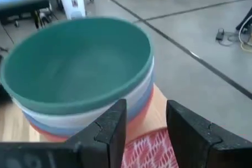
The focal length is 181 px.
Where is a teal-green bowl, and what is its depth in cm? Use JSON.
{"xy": [77, 65], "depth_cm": 24.8}
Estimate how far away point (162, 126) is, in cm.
25.3
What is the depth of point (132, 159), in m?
0.21
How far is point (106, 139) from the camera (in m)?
0.06
